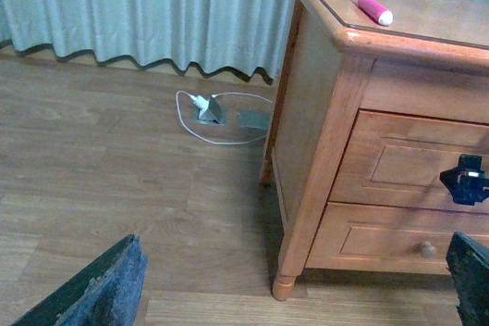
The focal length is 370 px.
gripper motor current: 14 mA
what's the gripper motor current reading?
The gripper motor current reads 14 mA.
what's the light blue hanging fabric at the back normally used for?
covering a window
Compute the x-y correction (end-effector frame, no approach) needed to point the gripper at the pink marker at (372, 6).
right by 5.1 inches / up by 1.1 inches
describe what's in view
A wooden dresser with a pink cylindrical object on top stands on a wood-look floor, with a white cable on the floor behind it and a light blue curtain at the back.
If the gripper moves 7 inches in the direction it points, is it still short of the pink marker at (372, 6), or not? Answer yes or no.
yes
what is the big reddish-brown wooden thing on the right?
a chest of drawers
